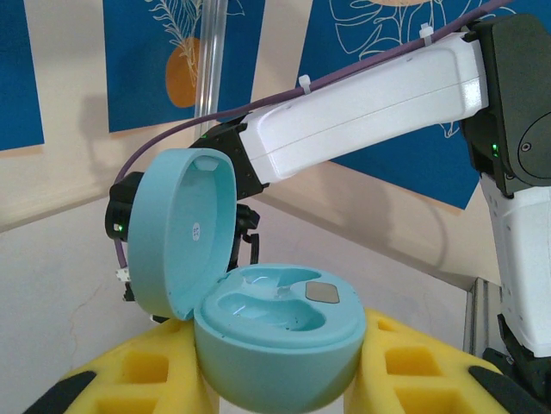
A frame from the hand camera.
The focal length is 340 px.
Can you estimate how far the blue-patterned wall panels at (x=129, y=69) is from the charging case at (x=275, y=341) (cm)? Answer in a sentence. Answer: The vector from the charging case at (x=275, y=341) to the blue-patterned wall panels at (x=129, y=69) has a length of 73.2 centimeters.
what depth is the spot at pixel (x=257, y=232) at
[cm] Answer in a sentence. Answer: From where the picture was taken, the spot at pixel (x=257, y=232) is about 69.1 centimeters away.
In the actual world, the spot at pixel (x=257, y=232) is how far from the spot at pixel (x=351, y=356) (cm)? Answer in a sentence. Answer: Measured in 3D, the distance from the spot at pixel (x=257, y=232) to the spot at pixel (x=351, y=356) is 62.4 centimeters.
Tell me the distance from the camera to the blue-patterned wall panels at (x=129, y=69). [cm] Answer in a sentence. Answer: The distance between the lens and the blue-patterned wall panels at (x=129, y=69) is 66.8 centimeters.
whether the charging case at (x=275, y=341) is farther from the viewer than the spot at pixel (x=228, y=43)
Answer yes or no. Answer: no
